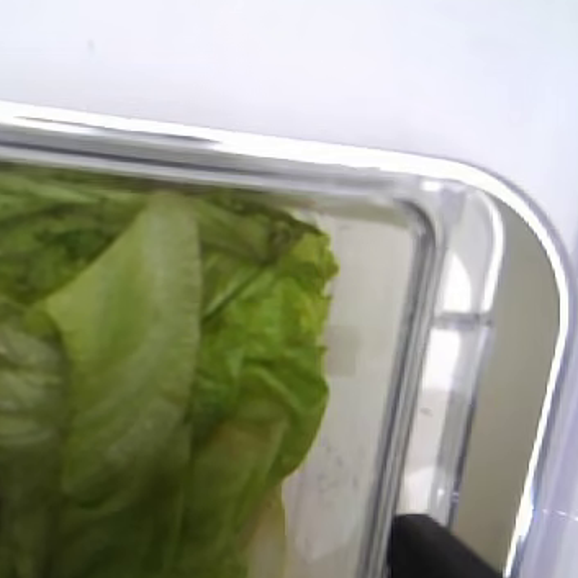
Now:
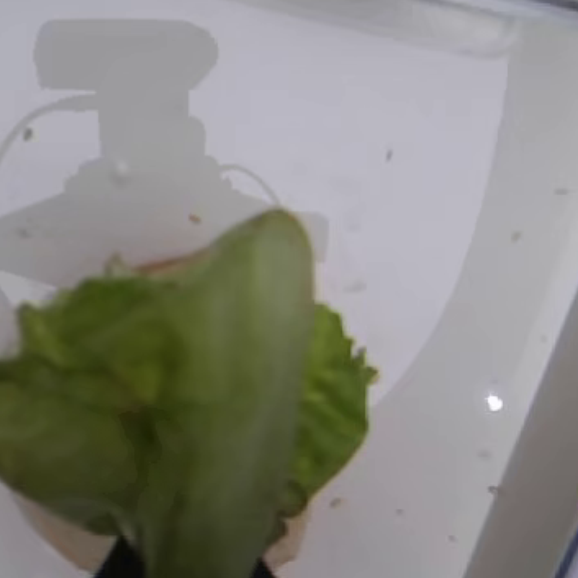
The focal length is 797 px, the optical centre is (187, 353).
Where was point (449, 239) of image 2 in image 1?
out of view
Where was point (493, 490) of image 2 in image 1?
out of view
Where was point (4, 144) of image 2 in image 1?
out of view
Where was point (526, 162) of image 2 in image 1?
out of view
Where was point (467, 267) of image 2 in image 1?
out of view
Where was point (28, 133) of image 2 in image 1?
out of view
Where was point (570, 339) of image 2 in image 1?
out of view
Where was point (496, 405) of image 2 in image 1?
out of view
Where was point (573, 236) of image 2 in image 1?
out of view
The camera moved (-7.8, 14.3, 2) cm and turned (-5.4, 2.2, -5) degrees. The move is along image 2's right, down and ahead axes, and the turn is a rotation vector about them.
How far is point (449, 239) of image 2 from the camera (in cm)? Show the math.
Match in image 1: out of view, so can't triangulate
Depth by eye ≈ 19.5 cm
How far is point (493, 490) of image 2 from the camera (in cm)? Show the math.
Match in image 1: out of view, so can't triangulate
Depth by eye ≈ 21.9 cm
